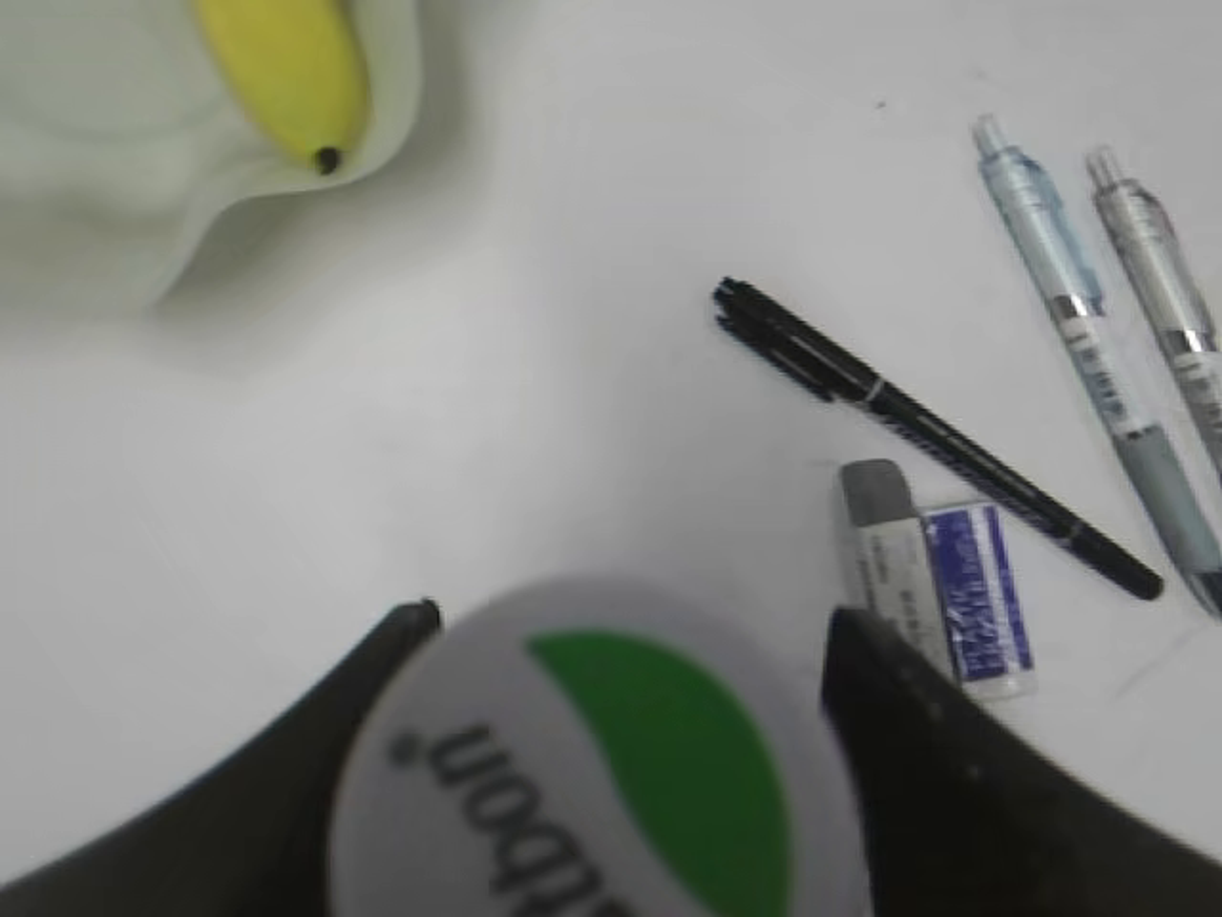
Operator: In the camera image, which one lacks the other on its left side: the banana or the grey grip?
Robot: the banana
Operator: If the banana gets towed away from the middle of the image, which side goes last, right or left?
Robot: right
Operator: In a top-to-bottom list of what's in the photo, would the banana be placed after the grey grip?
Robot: no
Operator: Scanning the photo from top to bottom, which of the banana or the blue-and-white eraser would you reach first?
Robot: the banana
